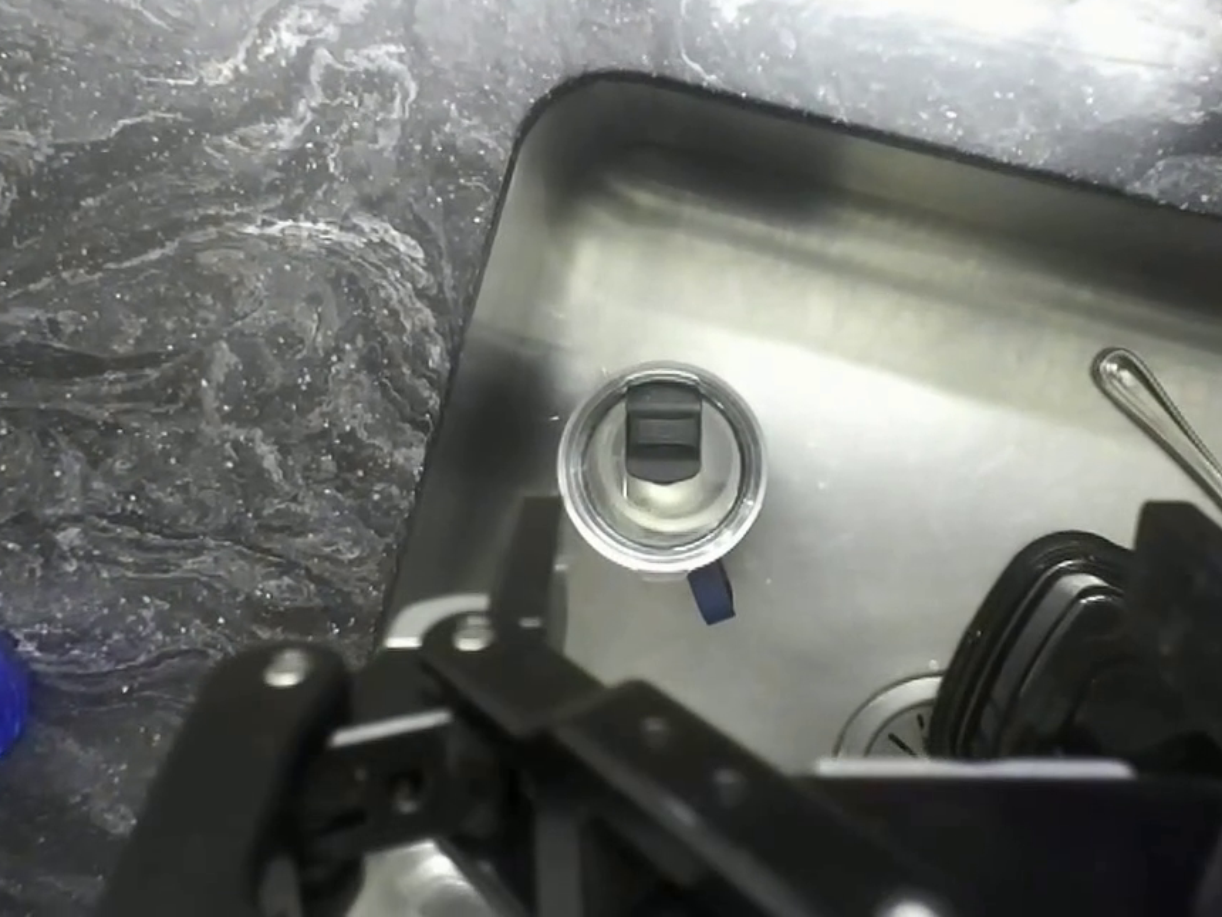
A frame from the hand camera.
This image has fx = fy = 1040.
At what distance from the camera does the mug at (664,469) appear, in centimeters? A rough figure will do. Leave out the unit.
44
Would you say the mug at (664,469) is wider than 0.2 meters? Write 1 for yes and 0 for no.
0
